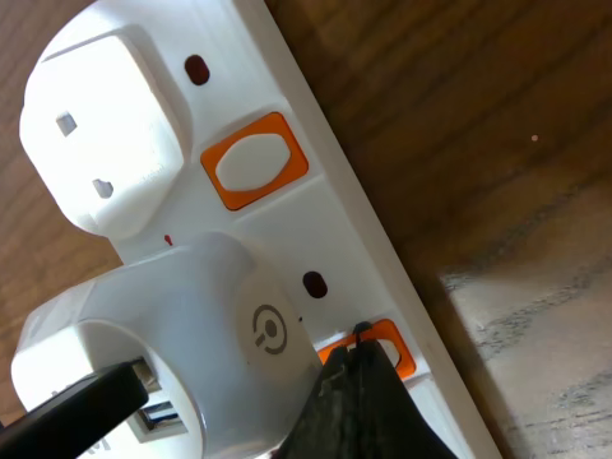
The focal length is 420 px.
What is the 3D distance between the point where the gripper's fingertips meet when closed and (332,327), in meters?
0.012

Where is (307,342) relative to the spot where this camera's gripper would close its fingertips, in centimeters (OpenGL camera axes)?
(-0.7, 1.1, 0.8)

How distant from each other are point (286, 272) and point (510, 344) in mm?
63

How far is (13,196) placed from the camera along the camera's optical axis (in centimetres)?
17.4

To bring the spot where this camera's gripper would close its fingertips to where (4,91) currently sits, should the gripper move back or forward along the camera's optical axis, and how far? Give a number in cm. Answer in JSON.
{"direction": "forward", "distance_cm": 6.2}

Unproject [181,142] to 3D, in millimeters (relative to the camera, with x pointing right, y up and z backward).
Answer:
(-27, 19, -94)

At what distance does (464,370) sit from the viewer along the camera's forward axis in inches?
4.44

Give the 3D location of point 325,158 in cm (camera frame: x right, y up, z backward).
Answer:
(0.5, 1.7, -9.7)

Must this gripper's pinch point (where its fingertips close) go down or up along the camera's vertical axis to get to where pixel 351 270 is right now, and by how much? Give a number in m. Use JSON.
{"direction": "up", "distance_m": 0.025}

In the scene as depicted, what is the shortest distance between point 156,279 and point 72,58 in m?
0.060

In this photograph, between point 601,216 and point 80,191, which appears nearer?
point 601,216

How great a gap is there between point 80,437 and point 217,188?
2.14 inches

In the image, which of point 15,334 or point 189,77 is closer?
point 189,77

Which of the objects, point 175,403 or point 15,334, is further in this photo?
point 15,334

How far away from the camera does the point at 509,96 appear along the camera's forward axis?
88mm

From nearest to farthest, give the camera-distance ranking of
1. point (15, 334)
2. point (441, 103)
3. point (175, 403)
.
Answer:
point (175, 403)
point (441, 103)
point (15, 334)

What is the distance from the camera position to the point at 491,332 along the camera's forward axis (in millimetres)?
106

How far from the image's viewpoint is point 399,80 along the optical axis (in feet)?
0.320

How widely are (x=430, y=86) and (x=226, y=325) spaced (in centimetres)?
7.0

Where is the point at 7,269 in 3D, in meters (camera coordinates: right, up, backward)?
(-0.130, -0.018, -0.191)

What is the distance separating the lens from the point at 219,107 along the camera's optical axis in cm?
9.4

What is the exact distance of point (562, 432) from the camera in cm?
10.6

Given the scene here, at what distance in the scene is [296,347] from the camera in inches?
3.28

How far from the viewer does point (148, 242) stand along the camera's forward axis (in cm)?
11.1

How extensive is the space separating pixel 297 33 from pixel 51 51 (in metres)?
0.060

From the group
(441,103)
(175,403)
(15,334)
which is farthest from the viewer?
(15,334)
